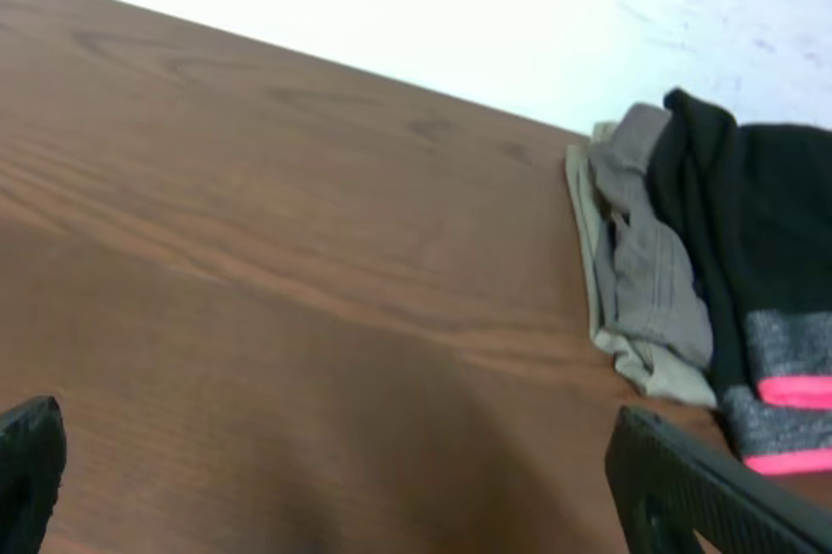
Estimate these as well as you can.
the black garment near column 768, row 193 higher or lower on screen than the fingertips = higher
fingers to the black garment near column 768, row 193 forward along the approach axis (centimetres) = 29.5
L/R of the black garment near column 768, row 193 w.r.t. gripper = right
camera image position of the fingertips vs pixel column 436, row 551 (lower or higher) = higher
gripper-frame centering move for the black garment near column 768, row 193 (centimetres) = 30.1 to the right / 5.6 down
